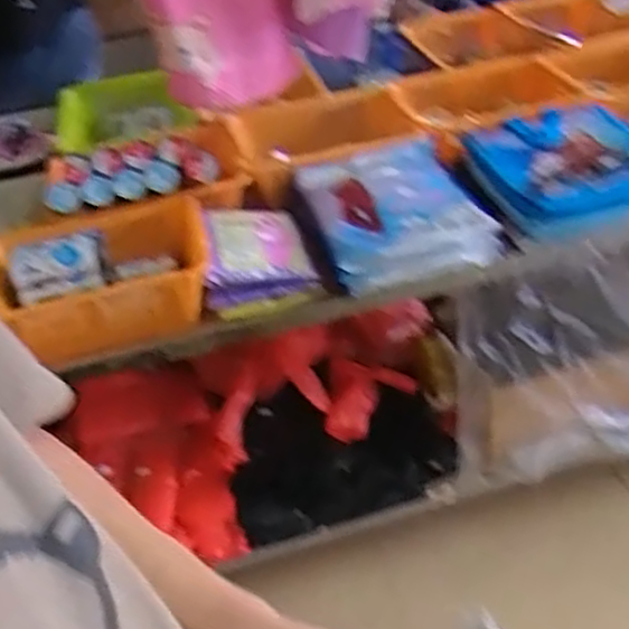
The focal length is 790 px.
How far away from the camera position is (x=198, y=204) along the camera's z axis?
4.852ft

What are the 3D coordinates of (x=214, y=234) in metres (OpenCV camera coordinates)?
(-0.171, -0.138, 1.381)

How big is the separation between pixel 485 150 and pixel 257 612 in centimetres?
129.3

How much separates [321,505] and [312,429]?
16.1 centimetres

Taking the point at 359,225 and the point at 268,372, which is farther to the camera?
the point at 268,372

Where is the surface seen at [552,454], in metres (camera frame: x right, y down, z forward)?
(0.558, 0.329, 1.826)

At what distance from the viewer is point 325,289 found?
1.33 metres

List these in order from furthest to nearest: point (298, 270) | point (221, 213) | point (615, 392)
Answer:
point (615, 392), point (221, 213), point (298, 270)

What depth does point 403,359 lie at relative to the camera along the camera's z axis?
1.81 metres

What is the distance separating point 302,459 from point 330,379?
188mm

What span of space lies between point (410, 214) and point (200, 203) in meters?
0.38

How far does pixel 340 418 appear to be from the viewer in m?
1.72

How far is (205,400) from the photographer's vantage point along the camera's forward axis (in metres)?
1.80

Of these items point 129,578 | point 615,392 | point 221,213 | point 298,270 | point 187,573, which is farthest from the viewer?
point 615,392

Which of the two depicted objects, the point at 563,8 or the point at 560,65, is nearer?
the point at 560,65

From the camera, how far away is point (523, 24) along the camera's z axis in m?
2.19

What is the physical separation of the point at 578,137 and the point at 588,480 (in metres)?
0.89

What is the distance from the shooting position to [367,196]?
4.865 ft

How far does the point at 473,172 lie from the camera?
1.60 m

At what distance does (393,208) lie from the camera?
4.885ft

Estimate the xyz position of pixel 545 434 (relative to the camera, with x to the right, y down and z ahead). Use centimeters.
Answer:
(51.4, 26.8, 173.3)

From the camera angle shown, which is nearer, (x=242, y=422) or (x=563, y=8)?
(x=242, y=422)

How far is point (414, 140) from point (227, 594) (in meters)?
1.27
